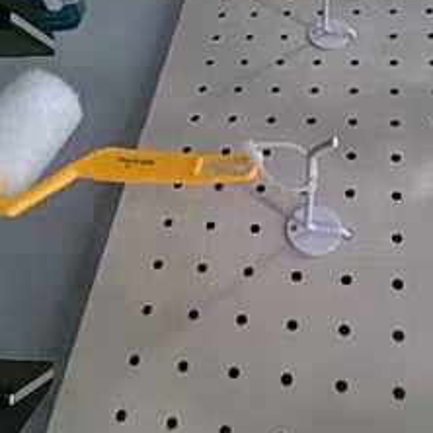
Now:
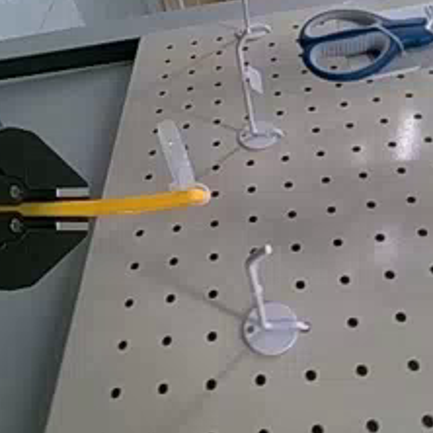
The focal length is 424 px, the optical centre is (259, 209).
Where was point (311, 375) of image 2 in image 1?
[346, 280]
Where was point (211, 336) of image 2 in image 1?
[254, 228]
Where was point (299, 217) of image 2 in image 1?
[360, 126]
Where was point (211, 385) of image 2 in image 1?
[249, 272]
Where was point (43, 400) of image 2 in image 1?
[90, 261]
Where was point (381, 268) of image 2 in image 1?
out of view
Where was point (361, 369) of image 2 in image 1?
[397, 283]
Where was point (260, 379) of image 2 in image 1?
[296, 275]
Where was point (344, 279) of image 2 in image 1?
[395, 195]
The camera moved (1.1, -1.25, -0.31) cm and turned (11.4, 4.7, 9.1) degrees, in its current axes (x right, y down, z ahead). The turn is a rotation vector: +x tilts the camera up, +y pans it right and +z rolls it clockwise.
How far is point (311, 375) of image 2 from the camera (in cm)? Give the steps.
In image 1: (346, 280)
Lens distortion: small
Without the rotation = (346, 280) rotated by (-11.4, -4.7, -9.1) degrees = (331, 356)
Parallax in x = 331 - 311 = 20 px
Pixels from centre = 331 - 259 = 72 px
Depth = (focal length * move right - pixels from centre * move ahead) / parallax = (424 * 1.1 - 72 * (-0.31)) / 20 = (466.4 - (-22.32)) / 20 = 488.72 / 20 = 24.4 cm
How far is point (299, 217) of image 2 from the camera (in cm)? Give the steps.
In image 1: (360, 126)
Lens distortion: small
Without the rotation = (360, 126) rotated by (-11.4, -4.7, -9.1) degrees = (315, 200)
Parallax in y = 200 - 217 = -17 px
Pixels from centre = 200 - 209 = -9 px
Depth = (focal length * move down - pixels from centre * move ahead) / parallax = (424 * (-1.25) - (-9) * (-0.31)) / (-17) = (-530 - 2.79) / (-17) = -532.79 / (-17) = 31.3 cm
